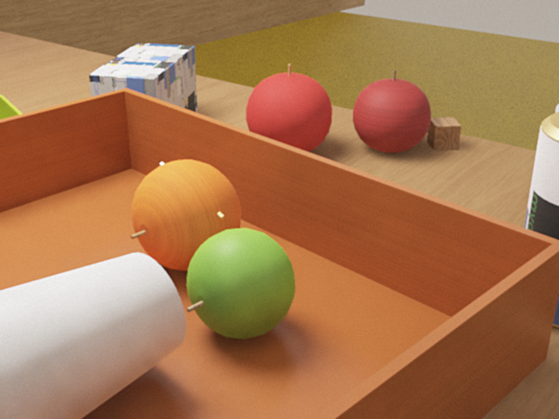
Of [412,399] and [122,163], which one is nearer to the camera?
[412,399]

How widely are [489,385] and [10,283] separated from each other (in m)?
0.311

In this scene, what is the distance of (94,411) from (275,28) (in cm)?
479.2

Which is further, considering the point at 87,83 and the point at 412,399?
the point at 87,83

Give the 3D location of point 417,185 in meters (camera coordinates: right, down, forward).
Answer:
(0.119, -0.021, 0.648)

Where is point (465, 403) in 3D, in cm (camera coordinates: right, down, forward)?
(9.0, 9.4, 36.3)

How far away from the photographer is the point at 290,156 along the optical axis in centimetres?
52.1

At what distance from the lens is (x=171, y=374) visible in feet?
1.354

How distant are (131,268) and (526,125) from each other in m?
3.148

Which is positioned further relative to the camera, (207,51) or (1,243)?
(207,51)

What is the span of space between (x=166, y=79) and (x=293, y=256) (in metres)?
0.261

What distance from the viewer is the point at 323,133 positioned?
68.7 centimetres

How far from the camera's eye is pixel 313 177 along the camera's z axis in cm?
51.1

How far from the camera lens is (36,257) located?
0.529m

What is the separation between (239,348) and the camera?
1.424 ft

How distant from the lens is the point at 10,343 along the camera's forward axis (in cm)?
32.0

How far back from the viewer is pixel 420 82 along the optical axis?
386.8 centimetres
